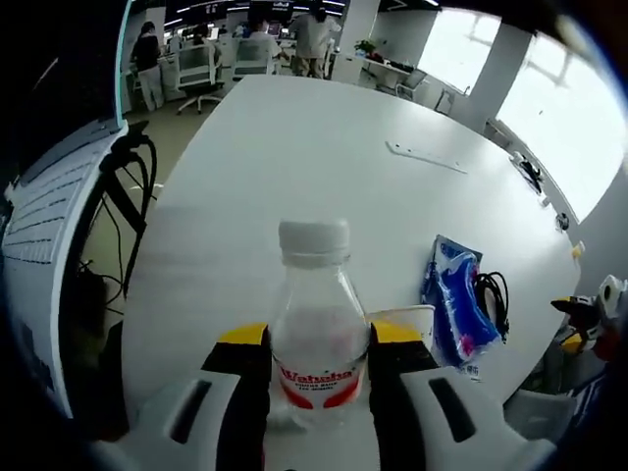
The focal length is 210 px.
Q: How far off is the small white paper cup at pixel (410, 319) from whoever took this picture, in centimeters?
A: About 15.5 cm.
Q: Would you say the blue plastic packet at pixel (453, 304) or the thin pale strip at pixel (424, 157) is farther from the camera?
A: The thin pale strip, it's more distant.
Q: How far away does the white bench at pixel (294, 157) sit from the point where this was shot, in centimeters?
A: 34.9 cm from the camera.
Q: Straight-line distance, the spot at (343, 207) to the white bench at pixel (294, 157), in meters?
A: About 0.135 m, straight-line.
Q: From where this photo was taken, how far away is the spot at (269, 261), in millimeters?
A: The camera is 232 mm from the spot at (269, 261).
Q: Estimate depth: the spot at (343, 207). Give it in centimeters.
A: Depth: 30.1 cm.
